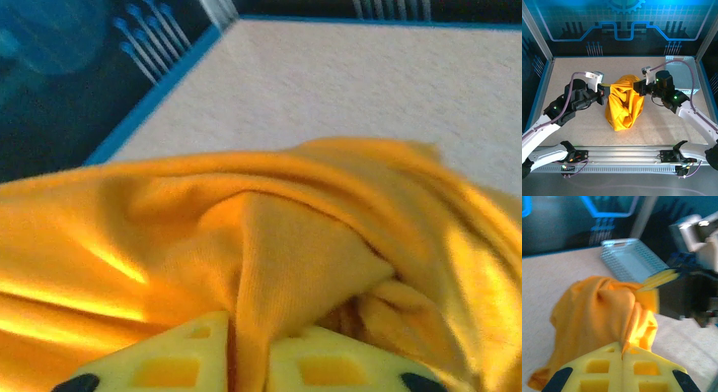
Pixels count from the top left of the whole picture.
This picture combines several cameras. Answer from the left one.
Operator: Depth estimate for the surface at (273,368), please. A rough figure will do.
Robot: About 0.07 meters from the camera.
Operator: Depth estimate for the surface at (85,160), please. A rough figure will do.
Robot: About 0.73 meters from the camera.
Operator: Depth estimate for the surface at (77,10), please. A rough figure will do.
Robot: About 0.64 meters from the camera.
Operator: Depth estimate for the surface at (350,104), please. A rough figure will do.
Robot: About 0.52 meters from the camera.
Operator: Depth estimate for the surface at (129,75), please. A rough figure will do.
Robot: About 0.74 meters from the camera.
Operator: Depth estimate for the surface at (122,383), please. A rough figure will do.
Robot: About 0.06 meters from the camera.
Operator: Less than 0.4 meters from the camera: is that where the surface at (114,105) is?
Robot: No.
